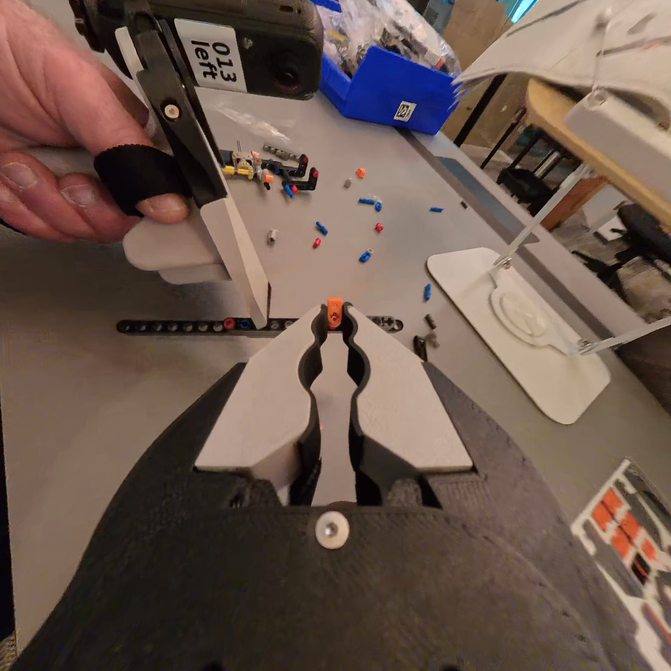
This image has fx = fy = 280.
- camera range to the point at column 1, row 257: 17.4 centimetres
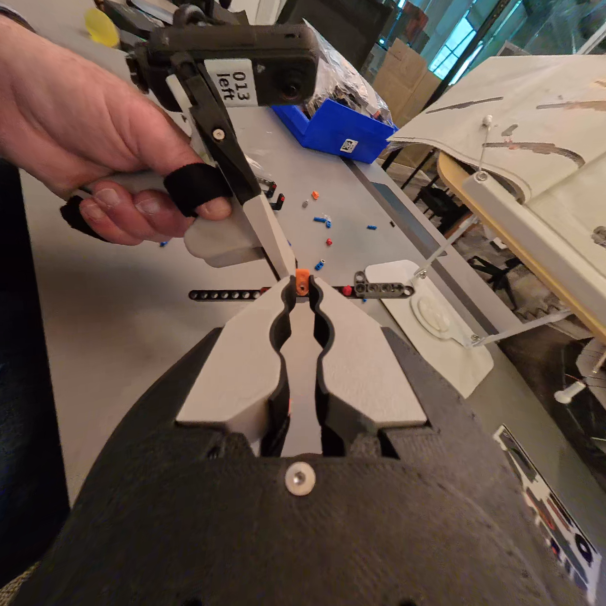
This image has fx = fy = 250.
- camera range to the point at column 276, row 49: 16.7 centimetres
